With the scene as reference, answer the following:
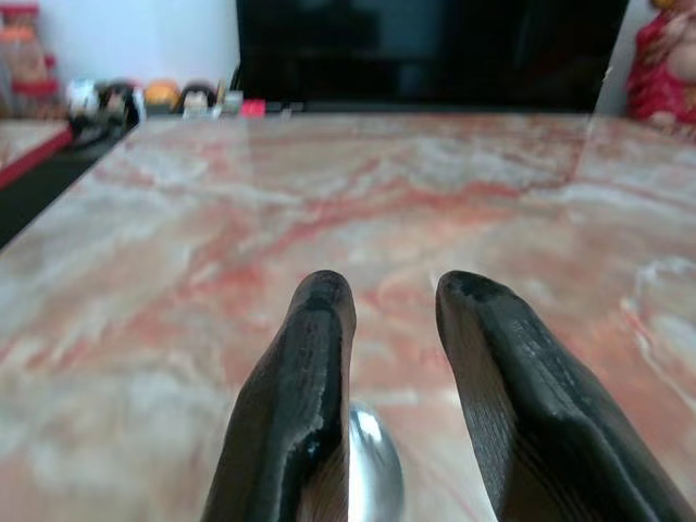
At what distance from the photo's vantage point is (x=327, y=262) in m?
0.319

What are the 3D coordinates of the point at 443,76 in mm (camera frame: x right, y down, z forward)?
(212, -420, 1004)

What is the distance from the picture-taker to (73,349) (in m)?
0.238

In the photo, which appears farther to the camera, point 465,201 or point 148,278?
point 465,201

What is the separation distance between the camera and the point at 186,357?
0.236 meters

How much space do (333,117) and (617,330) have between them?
0.661 meters

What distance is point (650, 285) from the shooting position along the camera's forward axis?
0.309 m

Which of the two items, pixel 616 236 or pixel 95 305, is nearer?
pixel 95 305

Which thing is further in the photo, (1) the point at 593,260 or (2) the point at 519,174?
(2) the point at 519,174

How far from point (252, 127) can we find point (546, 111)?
0.736m

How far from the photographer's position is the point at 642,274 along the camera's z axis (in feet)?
1.056

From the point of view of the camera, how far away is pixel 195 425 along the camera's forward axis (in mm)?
197

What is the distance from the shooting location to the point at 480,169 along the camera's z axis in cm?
52.1

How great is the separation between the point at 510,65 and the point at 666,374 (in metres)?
0.945

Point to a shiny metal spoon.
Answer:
[365,479]

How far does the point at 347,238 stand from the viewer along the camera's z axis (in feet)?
1.156

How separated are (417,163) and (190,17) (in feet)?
2.710

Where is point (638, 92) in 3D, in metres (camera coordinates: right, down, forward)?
(0.697, -0.403, 1.056)
